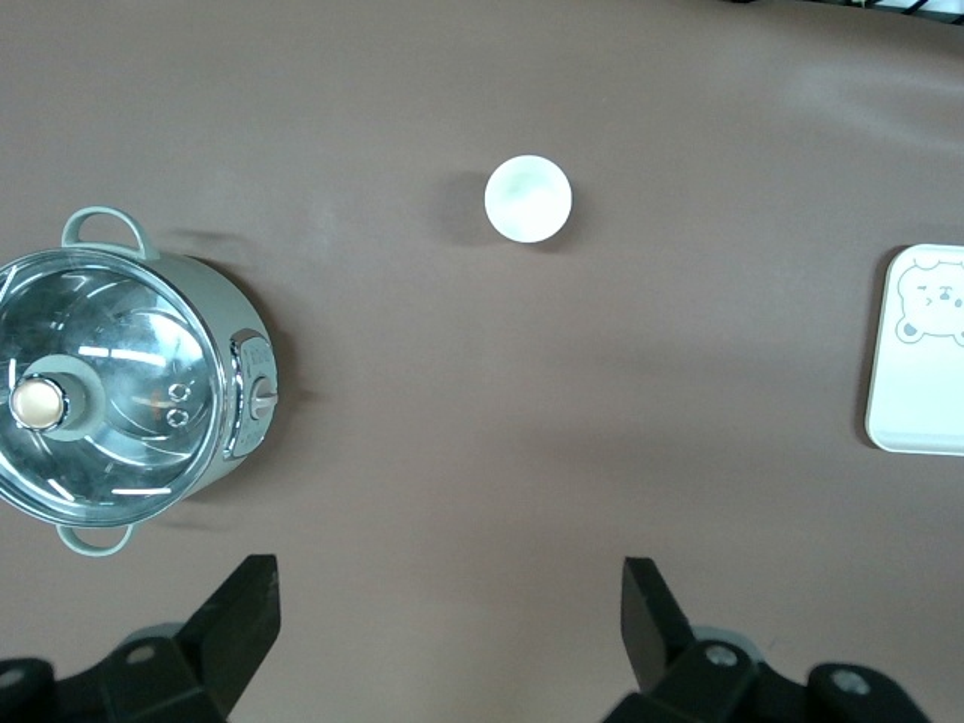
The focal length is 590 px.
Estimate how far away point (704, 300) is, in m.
0.615
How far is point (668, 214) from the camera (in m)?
0.605
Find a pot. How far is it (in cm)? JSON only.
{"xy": [139, 383], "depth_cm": 56.8}
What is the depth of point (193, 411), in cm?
56.7
